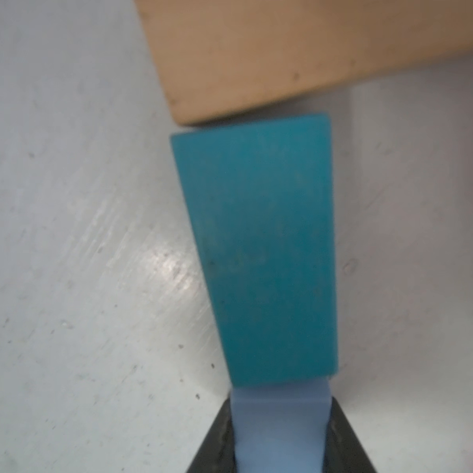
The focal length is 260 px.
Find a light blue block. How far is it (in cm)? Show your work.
Location: (295, 432)
Edges: (233, 433), (326, 424)
Size in pixels = √((326 − 233)² + (433 − 424)²) = 93 px
Actual size ≈ 2.6 cm
Depth = focal length × actual size / size in pixels = 260 × 2.6 / 93 = 7.3 cm
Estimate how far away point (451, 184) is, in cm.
6.4
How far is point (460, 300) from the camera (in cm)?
7.9
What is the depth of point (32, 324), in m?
0.080
